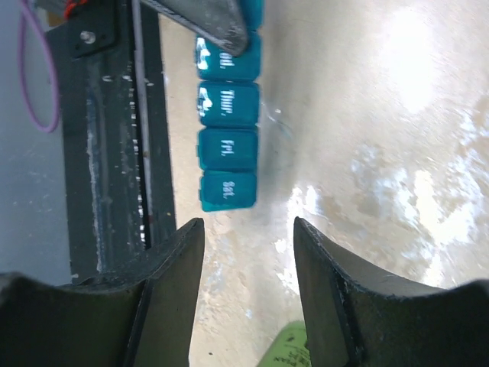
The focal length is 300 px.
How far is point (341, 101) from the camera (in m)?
0.239
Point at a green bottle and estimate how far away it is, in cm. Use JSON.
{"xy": [289, 349], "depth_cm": 20.8}
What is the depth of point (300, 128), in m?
0.252
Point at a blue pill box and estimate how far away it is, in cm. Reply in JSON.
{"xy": [225, 190], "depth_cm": 21.0}
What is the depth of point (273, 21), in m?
0.261
